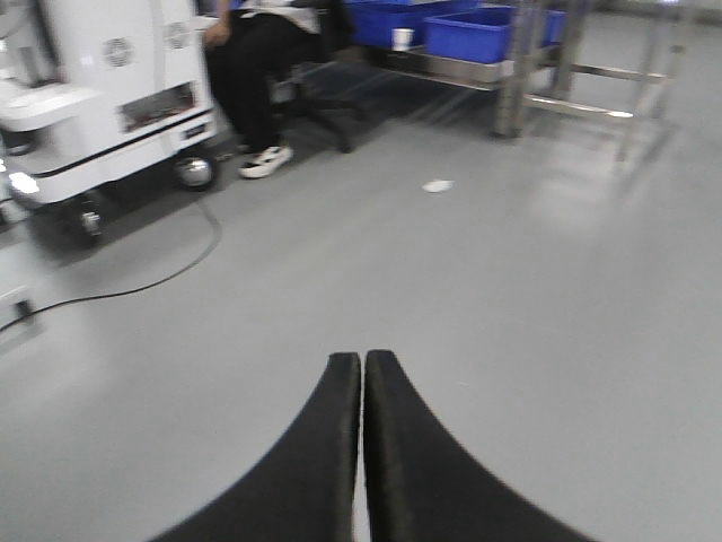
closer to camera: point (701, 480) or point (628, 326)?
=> point (701, 480)
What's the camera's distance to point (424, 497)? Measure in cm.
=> 7 centimeters
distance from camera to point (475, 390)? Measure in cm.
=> 139 centimeters
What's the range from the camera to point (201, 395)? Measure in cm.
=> 140 centimeters
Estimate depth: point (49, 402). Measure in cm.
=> 139 centimeters
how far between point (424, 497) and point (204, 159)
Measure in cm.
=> 232 centimeters
